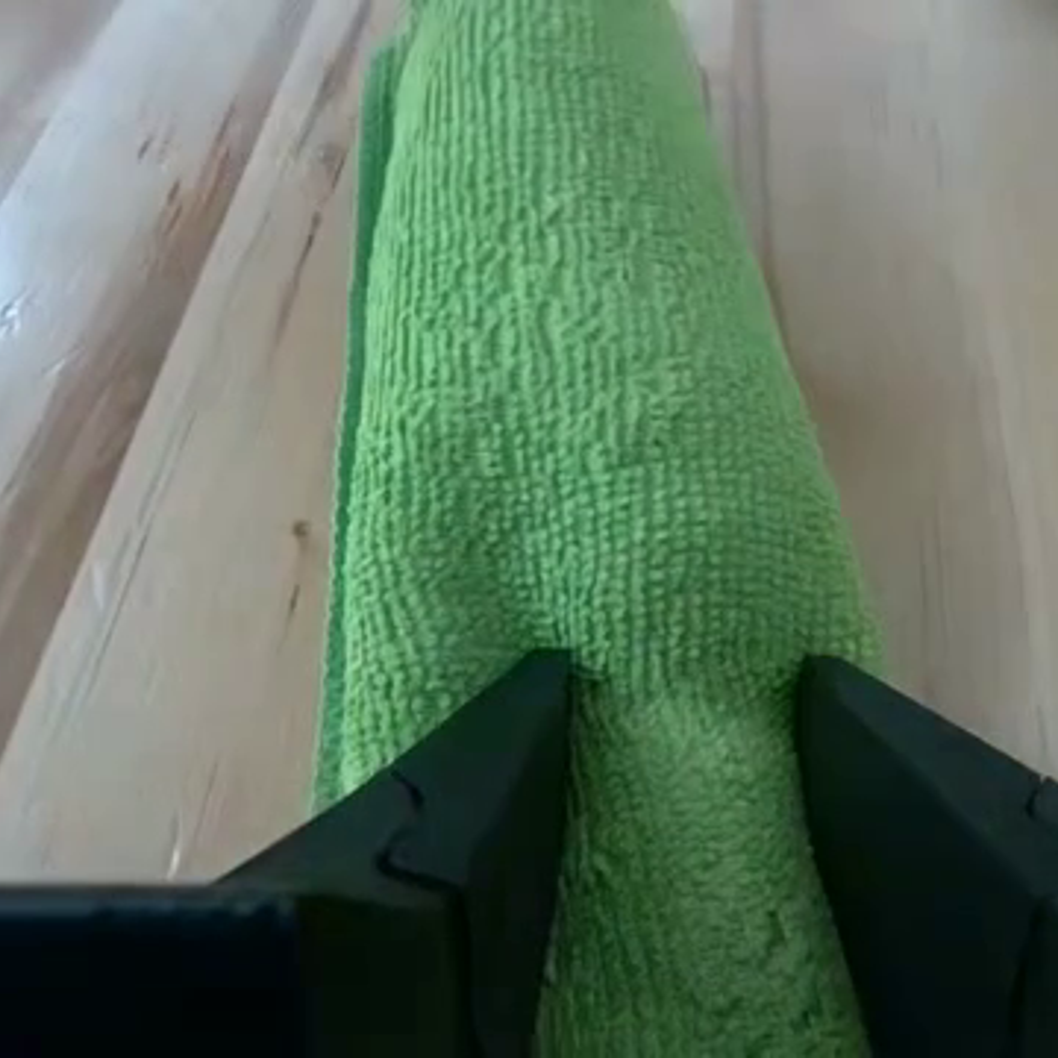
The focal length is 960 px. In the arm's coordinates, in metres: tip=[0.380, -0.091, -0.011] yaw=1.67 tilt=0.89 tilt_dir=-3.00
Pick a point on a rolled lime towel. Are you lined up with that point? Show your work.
Rolled lime towel: at (592, 559)
Where the gripper would land, going straight down: (701, 703)
Error right in the picture ≈ -0.012 m
Error up in the picture ≈ 0.012 m
Picture right, in the arm's axes = (cos(yaw), sin(yaw)) = (cos(1.67), sin(1.67)) = (-0.099, 0.995)
Picture up, in the arm's axes = (-sin(yaw), cos(yaw)) = (-0.995, -0.099)
Move = error right × picture right + error up × picture up = -0.012 × (-0.099, 0.995) + 0.012 × (-0.995, -0.099) = (-0.011, -0.013) m
Goal = tip + move = (0.380, -0.091) + (-0.011, -0.013) = (0.369, -0.104) m
Length of the move = √((-0.011)² + (-0.013)²) = 0.017 m
Lined up (within 0.02 m)? 0.017 < 0.02, so yes
